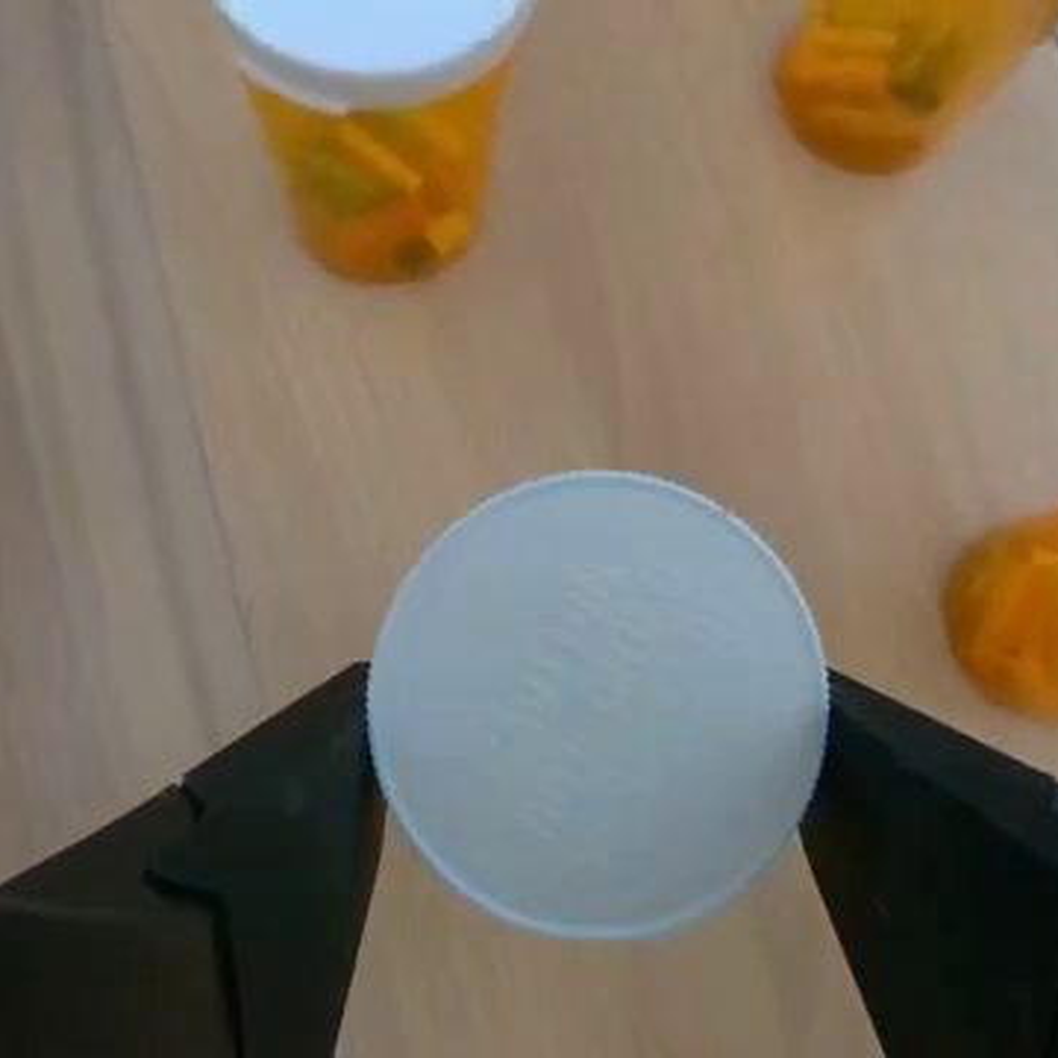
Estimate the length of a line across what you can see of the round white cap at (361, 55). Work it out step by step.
True size ≈ 3.5 cm
Edges: (239, 55), (506, 55)
Size in pixels = 506 - 239 = 267 px
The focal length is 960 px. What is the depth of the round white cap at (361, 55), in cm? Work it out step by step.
Depth = focal length · true size / size in pixels = 960 · 3.5 / 267 = 12.6 cm
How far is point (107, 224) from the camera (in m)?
0.228
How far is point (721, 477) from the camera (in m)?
0.186
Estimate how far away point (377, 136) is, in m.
0.134
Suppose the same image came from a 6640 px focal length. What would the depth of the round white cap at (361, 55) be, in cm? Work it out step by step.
Depth = focal length · true size / size in pixels = 6640 · 3.5 / 267 = 87.0 cm
